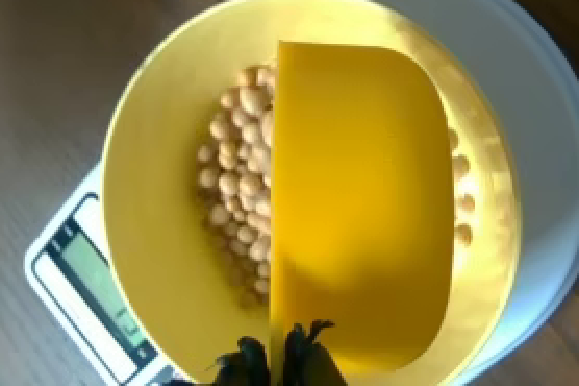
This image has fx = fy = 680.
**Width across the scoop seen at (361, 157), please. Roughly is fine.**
Around 3 centimetres, I'd say.

